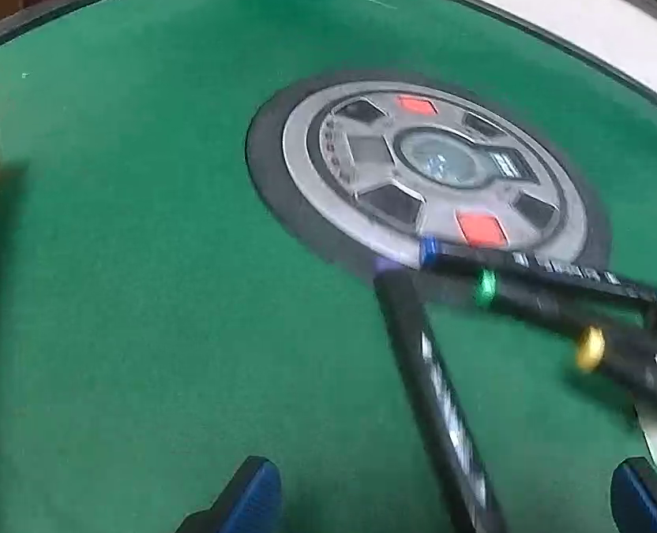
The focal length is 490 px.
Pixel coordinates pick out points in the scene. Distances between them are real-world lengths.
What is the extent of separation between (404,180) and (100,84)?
0.217 metres

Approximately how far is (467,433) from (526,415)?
0.124ft

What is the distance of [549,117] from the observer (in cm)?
36.9

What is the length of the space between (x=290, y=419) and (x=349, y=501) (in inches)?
1.34

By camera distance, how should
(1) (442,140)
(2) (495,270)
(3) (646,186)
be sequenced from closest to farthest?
(2) (495,270)
(1) (442,140)
(3) (646,186)

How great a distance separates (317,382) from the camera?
0.171m

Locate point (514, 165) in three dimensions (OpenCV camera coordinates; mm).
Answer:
(118, -69, 297)

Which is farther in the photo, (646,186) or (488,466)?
(646,186)

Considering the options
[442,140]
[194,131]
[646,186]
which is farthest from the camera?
[646,186]

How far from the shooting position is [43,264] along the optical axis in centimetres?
18.8

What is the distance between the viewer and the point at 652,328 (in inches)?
8.21

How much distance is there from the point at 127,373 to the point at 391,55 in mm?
328

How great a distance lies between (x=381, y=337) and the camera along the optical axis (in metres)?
0.189

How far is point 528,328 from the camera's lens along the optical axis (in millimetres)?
204

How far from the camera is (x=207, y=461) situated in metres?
0.145

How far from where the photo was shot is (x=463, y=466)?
0.143m

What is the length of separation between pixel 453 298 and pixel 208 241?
0.111 meters

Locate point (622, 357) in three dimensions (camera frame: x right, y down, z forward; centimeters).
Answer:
(10.8, 3.2, 15.4)

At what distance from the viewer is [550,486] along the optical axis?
152 mm

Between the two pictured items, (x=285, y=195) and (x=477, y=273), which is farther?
(x=285, y=195)

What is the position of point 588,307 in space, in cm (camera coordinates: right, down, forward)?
(12.8, 1.8, 21.6)

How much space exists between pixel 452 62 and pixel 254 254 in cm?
29.7

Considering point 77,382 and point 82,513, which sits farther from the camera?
point 77,382
